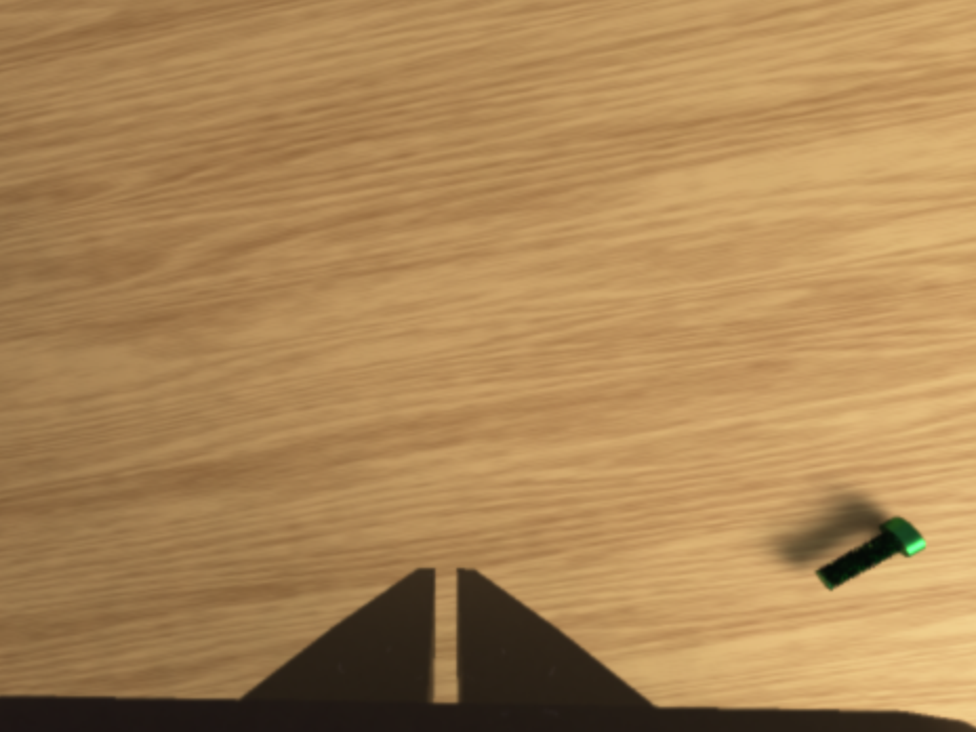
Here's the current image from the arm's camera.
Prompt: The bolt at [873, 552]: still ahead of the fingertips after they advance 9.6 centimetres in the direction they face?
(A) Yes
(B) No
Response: B

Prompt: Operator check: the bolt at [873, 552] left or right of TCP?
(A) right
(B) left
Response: A

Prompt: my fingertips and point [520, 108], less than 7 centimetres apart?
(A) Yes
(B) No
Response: B

